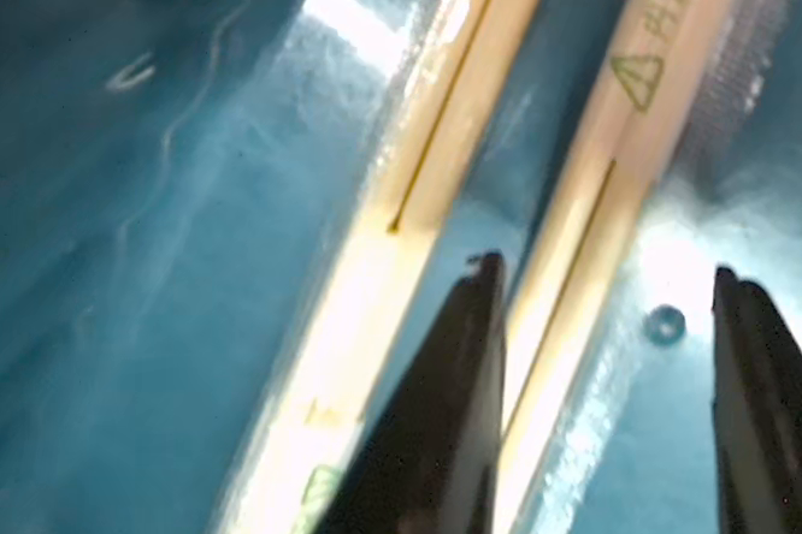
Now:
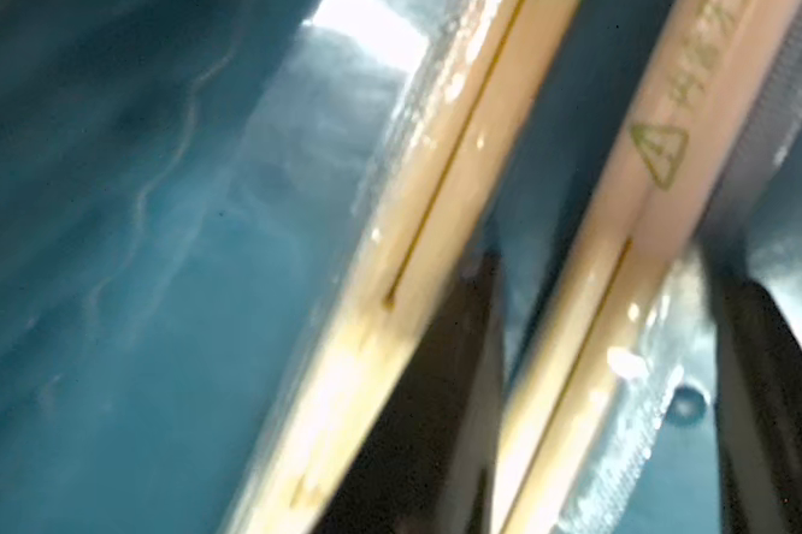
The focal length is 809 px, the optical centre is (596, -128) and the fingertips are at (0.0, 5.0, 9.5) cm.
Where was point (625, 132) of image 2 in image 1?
[606, 63]
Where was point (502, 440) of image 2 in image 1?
[504, 365]
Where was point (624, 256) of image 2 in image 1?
[610, 174]
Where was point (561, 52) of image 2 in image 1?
out of view
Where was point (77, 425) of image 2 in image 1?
[107, 356]
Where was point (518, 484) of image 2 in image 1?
[515, 397]
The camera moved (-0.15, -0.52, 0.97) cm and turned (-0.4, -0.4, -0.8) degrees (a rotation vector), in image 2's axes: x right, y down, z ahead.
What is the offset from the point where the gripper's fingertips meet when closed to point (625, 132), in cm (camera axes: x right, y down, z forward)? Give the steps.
Same point in image 1: (606, 63)
Lens distortion: small
Without the rotation = (606, 63) rotated by (0.4, 0.4, 0.8) degrees = (609, 57)
Disparity in y = 57 - 132 = -75 px
Pixels from centre = 57 - (-128) = 185 px
Depth = (focal length * move down - pixels from centre * move ahead) / disparity = (809 * (-0.52) - 185 * 0.97) / (-75) = (-420.68 - 179.45) / (-75) = -600.13 / (-75) = 8.0 cm
Right of the camera: about 0.3 cm
Down from the camera: about 2.4 cm
Offset = (right, down, depth) - fingertips = (0.3, 2.4, 8.0) - (0.0, 5.0, 9.5) = (0.3, -2.6, -1.5) cm
Between the fingers? no
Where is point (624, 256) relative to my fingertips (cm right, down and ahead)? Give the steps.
Same point in image 1: (610, 174)
Lens distortion: small
Without the rotation = (610, 174) rotated by (0.4, 0.4, 0.8) degrees = (611, 168)
Disparity in y = 168 - 256 = -88 px
Pixels from centre = 168 - (-128) = 296 px
Depth = (focal length * move down - pixels from centre * move ahead) / disparity = (809 * (-0.52) - 296 * 0.97) / (-88) = (-420.68 - 287.12) / (-88) = -707.8 / (-88) = 8.0 cm
Right of the camera: about 0.3 cm
Down from the camera: about 3.6 cm
Offset = (right, down, depth) - fingertips = (0.3, 3.6, 8.0) - (0.0, 5.0, 9.5) = (0.3, -1.4, -1.5) cm
Between the fingers? no
